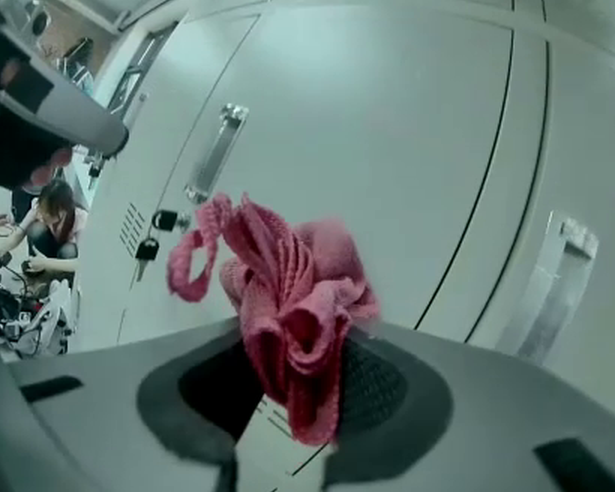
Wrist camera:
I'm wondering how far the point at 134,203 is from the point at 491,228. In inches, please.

15.7 in.

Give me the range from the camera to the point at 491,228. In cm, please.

11.7 cm.

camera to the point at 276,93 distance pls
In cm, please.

18.2 cm.

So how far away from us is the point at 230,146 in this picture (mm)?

201 mm.

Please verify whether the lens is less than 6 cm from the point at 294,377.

Nope.

